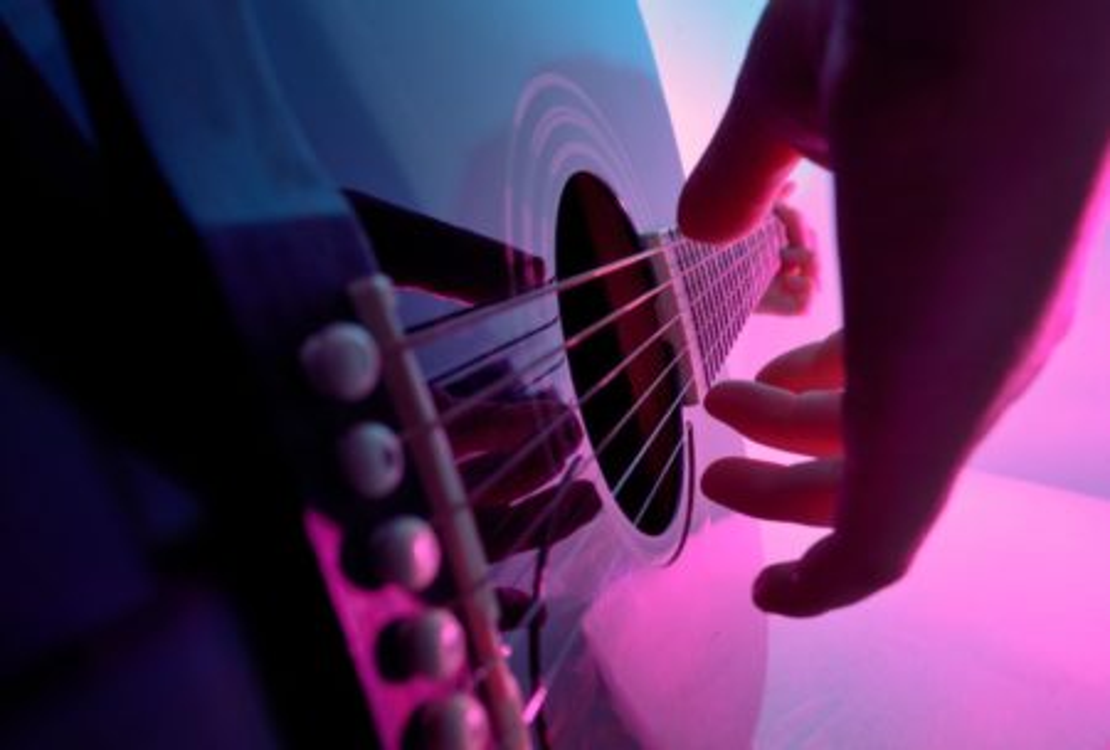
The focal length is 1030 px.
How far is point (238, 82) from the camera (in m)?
0.132
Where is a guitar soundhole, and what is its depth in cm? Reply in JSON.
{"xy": [620, 358], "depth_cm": 27.5}
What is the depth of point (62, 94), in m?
0.133
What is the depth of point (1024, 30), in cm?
13.7
